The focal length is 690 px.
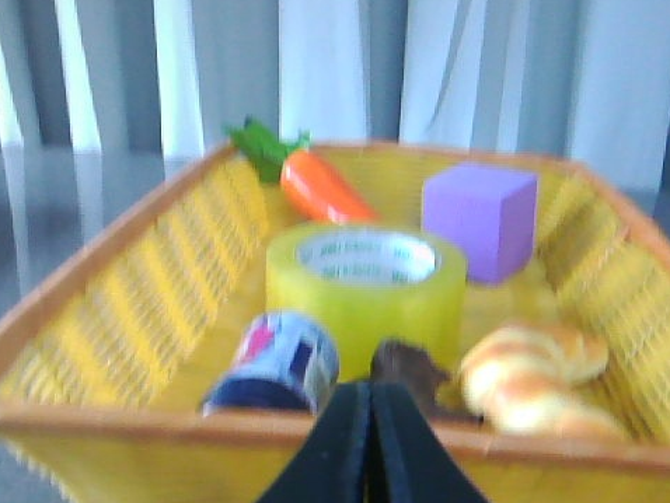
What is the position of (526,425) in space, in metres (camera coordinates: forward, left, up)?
(0.248, -0.070, -0.063)

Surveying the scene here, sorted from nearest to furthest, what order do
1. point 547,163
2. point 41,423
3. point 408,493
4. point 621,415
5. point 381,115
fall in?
point 408,493 < point 41,423 < point 621,415 < point 547,163 < point 381,115

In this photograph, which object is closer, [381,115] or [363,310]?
[363,310]

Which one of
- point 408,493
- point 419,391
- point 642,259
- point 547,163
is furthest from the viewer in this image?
point 547,163

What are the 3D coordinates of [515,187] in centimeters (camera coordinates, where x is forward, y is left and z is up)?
(45.8, -12.1, 4.3)

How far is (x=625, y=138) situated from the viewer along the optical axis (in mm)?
702

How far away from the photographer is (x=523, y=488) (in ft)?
0.716

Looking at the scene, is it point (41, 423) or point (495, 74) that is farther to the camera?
point (495, 74)

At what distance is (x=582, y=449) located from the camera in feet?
0.657

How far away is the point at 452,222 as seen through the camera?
1.529ft

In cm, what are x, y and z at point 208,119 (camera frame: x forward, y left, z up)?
(79.1, 14.2, 14.8)

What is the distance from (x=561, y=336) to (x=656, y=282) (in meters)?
0.060

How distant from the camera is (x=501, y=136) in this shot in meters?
0.737

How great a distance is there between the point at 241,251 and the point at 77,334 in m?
0.198

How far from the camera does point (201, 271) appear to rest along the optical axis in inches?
16.23

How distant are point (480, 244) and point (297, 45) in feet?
1.269

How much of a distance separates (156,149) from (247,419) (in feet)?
2.195

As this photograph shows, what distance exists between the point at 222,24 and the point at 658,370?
1.975 ft

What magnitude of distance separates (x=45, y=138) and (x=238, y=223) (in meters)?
0.470

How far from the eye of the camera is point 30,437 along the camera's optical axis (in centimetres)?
21.9

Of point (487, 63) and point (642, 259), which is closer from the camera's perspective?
point (642, 259)

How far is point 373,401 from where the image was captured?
0.104 m

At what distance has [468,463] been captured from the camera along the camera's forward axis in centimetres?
20.9
